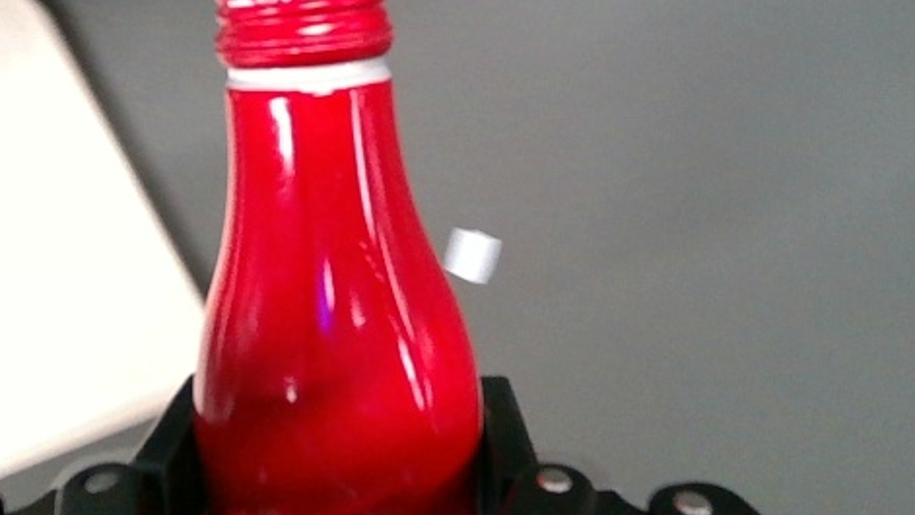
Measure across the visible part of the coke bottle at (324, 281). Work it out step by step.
Real size ≈ 4.0 cm
Edge pixels: (212, 281), (447, 281)
Size in pixels = 447 − 212 = 235 px
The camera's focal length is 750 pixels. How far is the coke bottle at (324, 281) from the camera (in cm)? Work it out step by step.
Depth = focal length × real size / size in pixels = 750 × 4.0 / 235 = 12.8 cm
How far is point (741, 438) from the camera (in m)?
0.48
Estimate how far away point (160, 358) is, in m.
0.45
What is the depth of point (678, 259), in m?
0.45
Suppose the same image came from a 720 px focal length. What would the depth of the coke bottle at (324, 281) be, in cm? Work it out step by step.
Depth = focal length × real size / size in pixels = 720 × 4.0 / 235 = 12.3 cm
